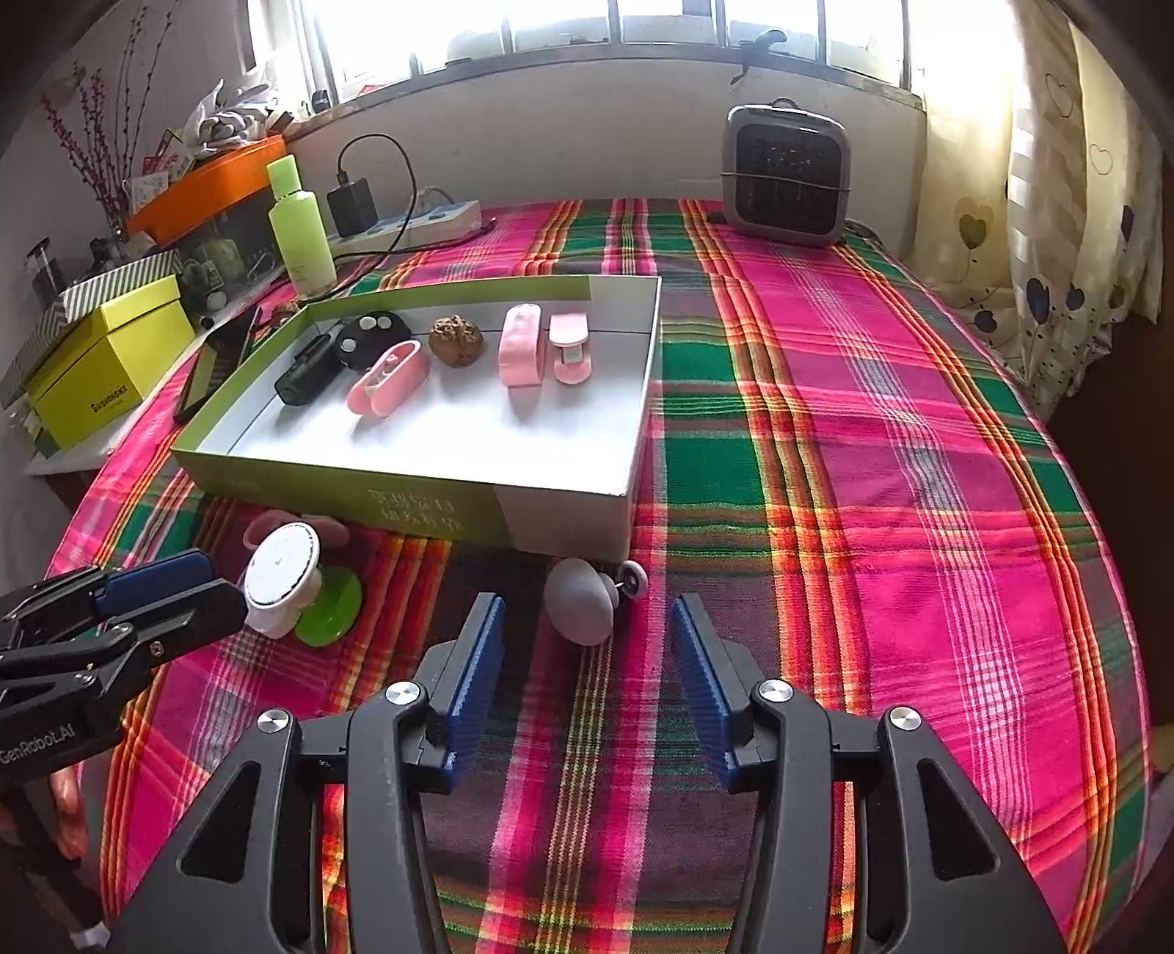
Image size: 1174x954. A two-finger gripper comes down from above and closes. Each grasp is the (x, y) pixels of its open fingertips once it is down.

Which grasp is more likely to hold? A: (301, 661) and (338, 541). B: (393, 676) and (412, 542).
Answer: A

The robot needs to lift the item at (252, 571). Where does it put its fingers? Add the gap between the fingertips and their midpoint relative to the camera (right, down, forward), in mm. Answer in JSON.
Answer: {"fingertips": [[283, 667], [327, 534]], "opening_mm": 56, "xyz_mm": [-100, 38, 138]}

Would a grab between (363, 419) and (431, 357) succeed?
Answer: No

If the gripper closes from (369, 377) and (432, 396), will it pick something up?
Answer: Yes

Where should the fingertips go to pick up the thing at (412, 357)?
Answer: [[345, 395], [423, 416]]

